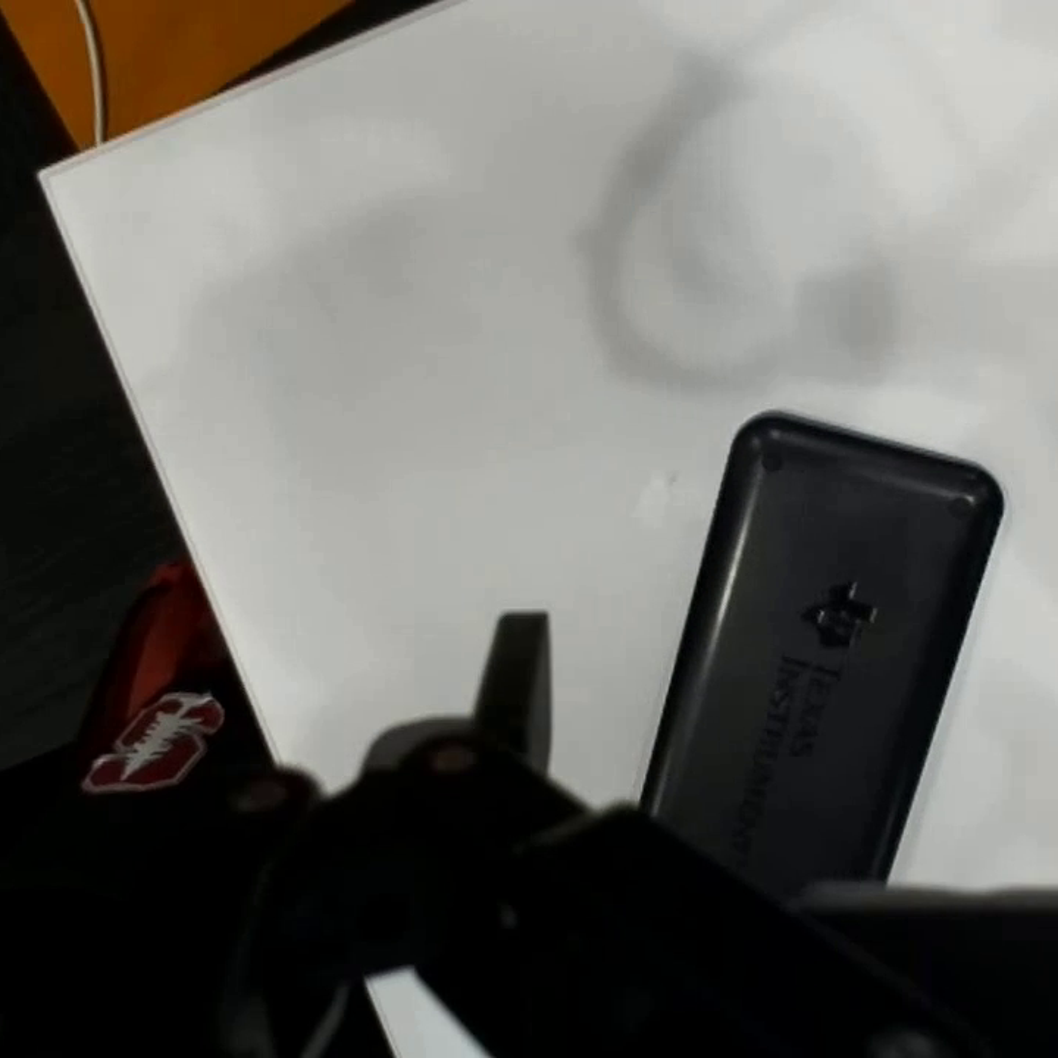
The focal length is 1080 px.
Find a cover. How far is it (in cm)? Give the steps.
Location: (822, 645)
Endpoints: (684, 627), (946, 698)
Size in pixels = sqrt((946 - 684)**2 + (698 - 627)**2) = 271 px
True size ~ 8.5 cm
Distance = focal length * true size / size in pixels = 1080 * 8.5 / 271 = 33.9 cm
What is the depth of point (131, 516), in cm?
123.0
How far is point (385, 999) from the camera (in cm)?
39.1
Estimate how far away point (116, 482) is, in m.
1.222
